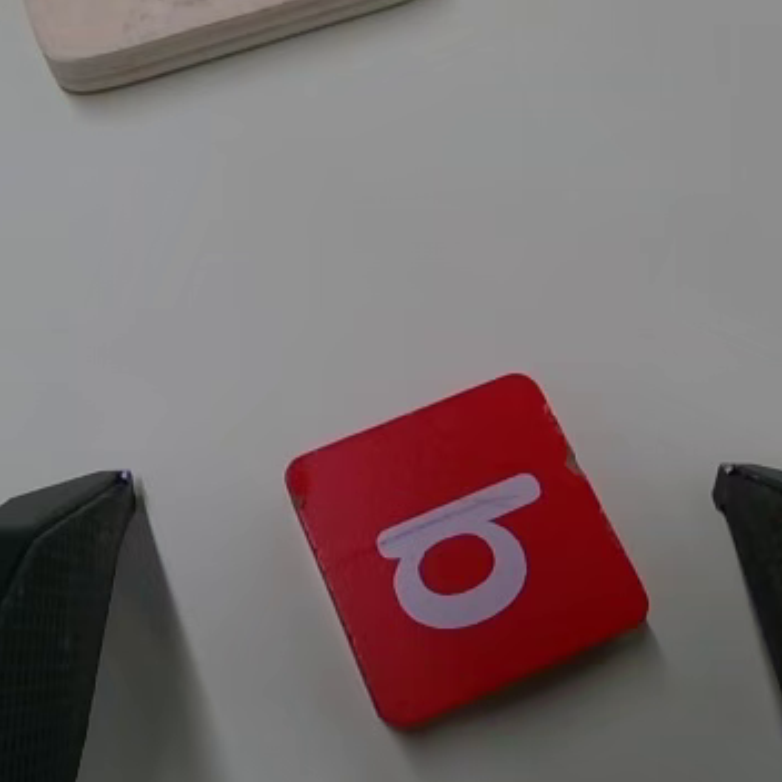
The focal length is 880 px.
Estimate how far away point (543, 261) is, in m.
0.113
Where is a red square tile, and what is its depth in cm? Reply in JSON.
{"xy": [474, 565], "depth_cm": 9.3}
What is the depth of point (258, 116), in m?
0.125
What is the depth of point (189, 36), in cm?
12.2
